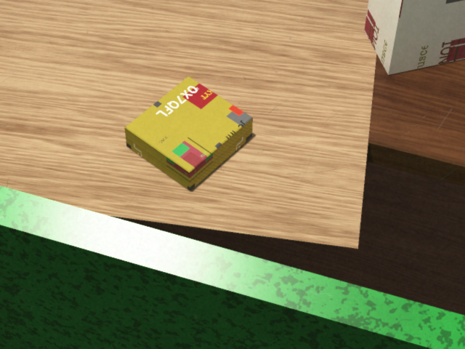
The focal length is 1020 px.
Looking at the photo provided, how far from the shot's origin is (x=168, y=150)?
85.1cm

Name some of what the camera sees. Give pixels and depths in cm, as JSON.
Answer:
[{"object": "box", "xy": [189, 132], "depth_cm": 86.3}]

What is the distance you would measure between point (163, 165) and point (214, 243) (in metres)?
0.774

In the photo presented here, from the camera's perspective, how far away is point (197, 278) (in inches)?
17.33

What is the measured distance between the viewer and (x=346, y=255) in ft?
5.296

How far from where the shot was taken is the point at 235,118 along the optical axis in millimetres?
873

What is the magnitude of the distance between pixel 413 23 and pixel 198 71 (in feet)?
0.654

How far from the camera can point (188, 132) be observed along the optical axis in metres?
0.863

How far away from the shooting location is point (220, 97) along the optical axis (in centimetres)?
88.9

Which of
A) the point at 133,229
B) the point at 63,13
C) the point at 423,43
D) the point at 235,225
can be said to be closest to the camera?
the point at 133,229

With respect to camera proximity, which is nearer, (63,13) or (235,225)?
(235,225)

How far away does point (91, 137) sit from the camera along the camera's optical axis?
35.14 inches

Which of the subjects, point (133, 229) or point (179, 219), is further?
point (179, 219)

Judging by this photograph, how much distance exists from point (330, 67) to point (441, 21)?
11.0 cm

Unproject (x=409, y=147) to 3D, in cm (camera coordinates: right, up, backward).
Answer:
(15.4, 2.4, -89.0)

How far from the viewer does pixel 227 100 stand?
92.2 cm

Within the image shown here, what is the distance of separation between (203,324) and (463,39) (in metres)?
0.554

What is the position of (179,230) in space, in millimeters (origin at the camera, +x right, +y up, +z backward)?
(-86, -90, -1641)
